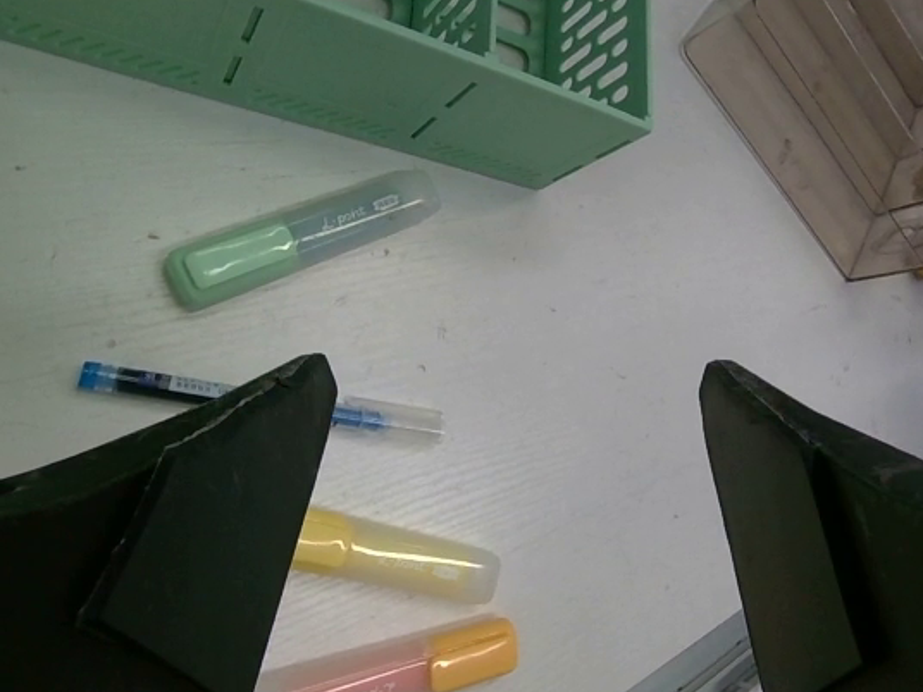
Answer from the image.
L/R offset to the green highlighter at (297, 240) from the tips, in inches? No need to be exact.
4 in left
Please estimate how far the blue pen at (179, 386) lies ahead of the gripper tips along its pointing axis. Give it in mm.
49 mm
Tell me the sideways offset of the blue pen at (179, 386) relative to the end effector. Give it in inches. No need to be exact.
5 in left
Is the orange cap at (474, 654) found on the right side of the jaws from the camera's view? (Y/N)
N
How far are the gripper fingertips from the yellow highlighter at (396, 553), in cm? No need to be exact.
17 cm
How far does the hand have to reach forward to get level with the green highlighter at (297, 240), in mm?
110 mm
